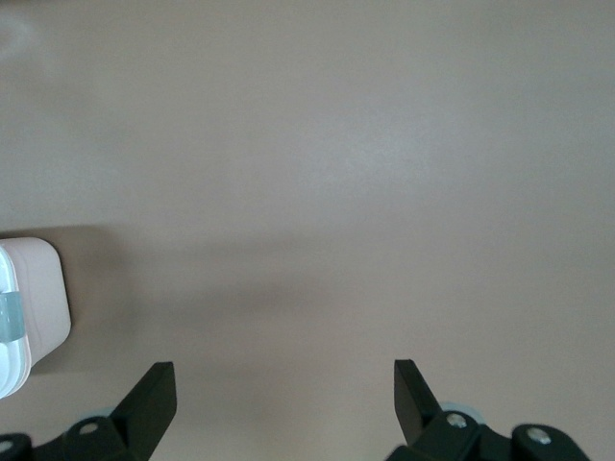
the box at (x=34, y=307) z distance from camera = 0.544 meters
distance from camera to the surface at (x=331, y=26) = 0.593 meters
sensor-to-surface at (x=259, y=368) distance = 0.655 meters
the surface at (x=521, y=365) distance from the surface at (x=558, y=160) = 0.355 meters
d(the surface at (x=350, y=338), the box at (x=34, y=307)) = 0.494 meters
